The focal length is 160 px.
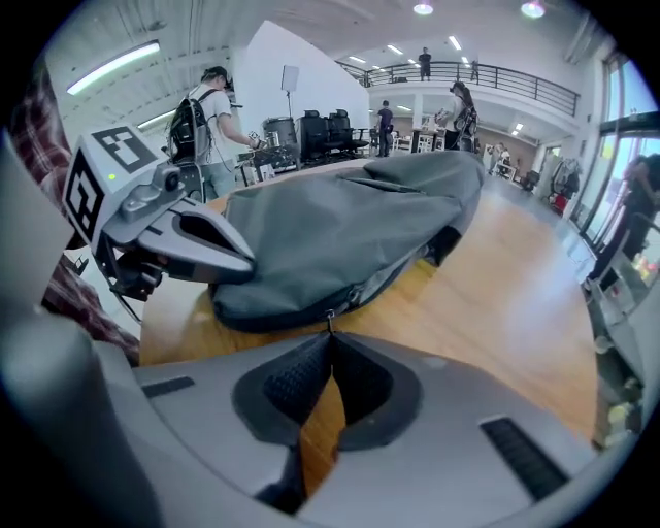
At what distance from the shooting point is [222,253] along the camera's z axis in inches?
4.39

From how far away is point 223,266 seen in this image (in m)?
0.108

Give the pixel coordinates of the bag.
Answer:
(351, 223)

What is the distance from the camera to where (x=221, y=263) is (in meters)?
0.107

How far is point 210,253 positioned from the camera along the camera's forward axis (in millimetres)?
104

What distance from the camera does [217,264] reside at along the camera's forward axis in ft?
0.341

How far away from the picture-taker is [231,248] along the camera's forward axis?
128 millimetres

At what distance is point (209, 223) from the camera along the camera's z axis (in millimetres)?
125
